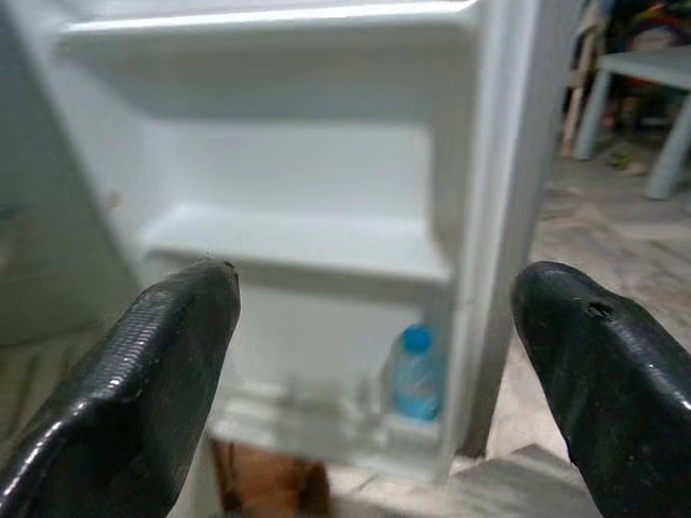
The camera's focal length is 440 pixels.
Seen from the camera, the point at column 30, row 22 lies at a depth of 39 cm.
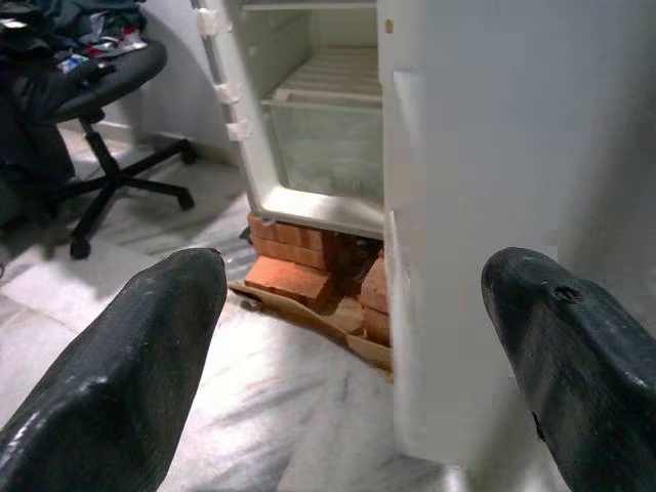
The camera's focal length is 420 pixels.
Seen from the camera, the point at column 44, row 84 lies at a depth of 99 cm.
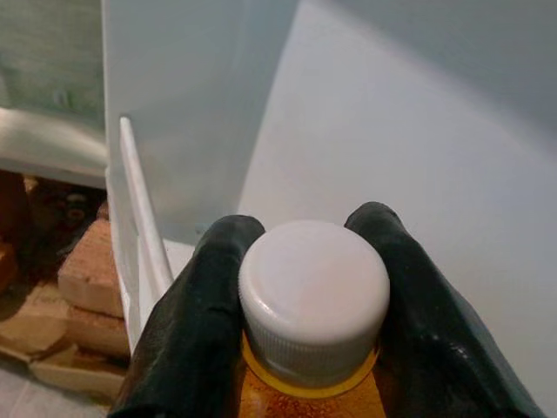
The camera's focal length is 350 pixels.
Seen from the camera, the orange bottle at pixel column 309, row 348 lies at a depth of 6 cm.
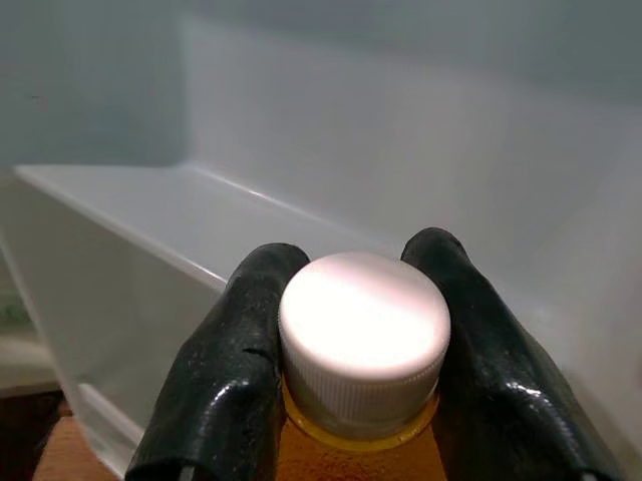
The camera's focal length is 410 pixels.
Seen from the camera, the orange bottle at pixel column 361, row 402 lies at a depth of 6 cm.
